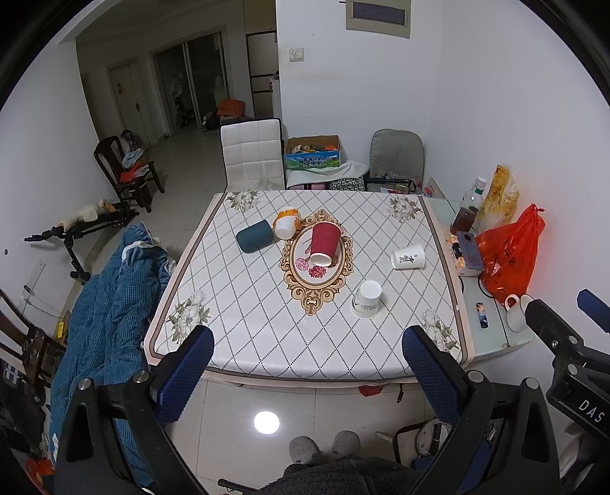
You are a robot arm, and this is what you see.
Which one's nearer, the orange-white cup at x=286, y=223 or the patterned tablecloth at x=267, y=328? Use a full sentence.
Of the orange-white cup at x=286, y=223 and the patterned tablecloth, the shallower in depth is the patterned tablecloth.
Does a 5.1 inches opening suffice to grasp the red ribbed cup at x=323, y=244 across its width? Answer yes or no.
yes
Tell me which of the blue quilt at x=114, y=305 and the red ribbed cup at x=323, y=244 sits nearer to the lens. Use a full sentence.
Depth-wise, of the blue quilt and the red ribbed cup at x=323, y=244, the nearer is the red ribbed cup.
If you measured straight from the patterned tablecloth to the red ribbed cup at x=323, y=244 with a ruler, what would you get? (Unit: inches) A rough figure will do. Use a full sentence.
The direct distance between the patterned tablecloth and the red ribbed cup at x=323, y=244 works out to 11 inches.
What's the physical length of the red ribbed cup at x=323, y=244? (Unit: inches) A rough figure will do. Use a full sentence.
A ruler laid along the red ribbed cup at x=323, y=244 would read about 5 inches.
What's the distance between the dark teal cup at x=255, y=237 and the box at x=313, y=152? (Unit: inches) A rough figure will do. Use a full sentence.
The dark teal cup at x=255, y=237 and the box are 35 inches apart.
